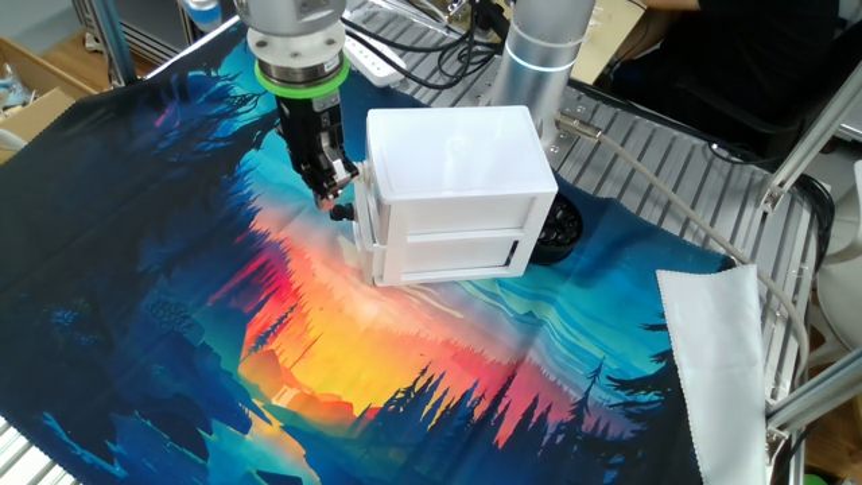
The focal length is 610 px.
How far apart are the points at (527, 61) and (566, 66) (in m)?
0.07
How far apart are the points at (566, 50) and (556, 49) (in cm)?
1.8
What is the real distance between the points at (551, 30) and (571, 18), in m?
0.04
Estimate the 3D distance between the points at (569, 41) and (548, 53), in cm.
3.6
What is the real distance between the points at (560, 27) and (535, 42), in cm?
4.7
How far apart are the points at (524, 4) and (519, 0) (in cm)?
2.5
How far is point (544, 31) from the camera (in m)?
0.96
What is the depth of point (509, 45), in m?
1.03
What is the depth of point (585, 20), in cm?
96.3
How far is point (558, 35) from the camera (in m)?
0.96
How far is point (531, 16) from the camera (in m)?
0.96
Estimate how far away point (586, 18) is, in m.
0.96
